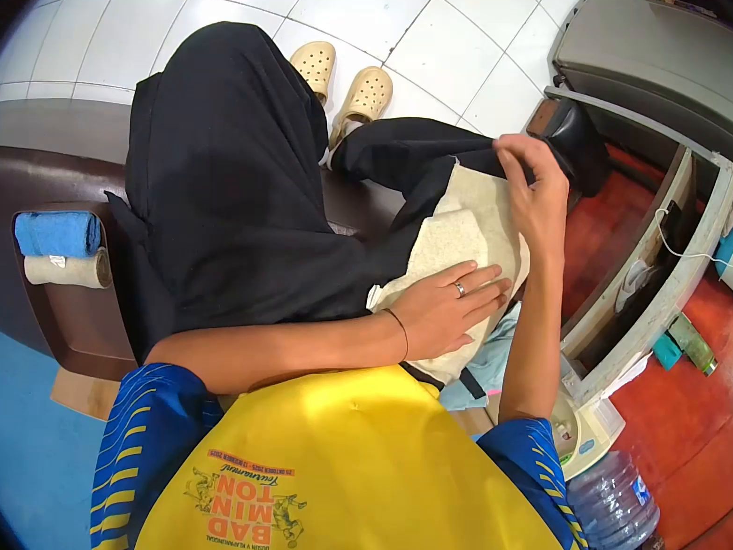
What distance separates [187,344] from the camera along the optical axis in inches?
8.79

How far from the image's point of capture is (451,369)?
14.38 inches

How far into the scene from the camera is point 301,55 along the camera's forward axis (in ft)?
1.79

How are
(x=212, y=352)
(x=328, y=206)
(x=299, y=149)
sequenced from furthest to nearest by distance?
(x=328, y=206) → (x=299, y=149) → (x=212, y=352)

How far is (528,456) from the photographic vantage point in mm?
222

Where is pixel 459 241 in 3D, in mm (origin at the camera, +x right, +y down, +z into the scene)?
(104, -38, 313)

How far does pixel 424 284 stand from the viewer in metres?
0.31

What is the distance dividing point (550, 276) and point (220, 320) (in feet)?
1.07

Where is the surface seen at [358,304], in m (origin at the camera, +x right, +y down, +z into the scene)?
(-0.009, 0.031, 0.304)

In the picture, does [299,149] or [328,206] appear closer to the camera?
[299,149]

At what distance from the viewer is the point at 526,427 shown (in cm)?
25.8

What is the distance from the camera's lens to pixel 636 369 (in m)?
0.60

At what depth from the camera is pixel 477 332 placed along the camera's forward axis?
341 mm

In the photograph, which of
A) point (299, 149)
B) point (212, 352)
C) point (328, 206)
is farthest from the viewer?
point (328, 206)

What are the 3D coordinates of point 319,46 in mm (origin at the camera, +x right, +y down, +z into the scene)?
(-126, -571, 547)

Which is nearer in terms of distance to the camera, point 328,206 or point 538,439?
point 538,439

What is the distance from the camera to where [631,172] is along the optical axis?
0.75 m

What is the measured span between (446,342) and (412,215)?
0.530 ft

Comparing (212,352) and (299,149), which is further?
(299,149)

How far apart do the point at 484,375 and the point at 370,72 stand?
2.476ft

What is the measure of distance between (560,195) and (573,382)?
1.813ft

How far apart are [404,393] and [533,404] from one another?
0.16 meters

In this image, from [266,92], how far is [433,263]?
24.5cm
